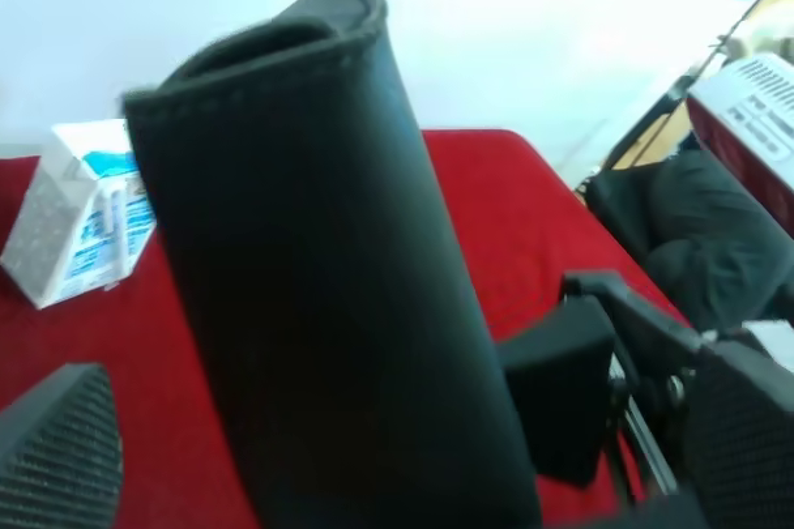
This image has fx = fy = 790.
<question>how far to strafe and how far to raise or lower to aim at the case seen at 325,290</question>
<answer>Left by 0.011 m / up by 0.022 m.</answer>
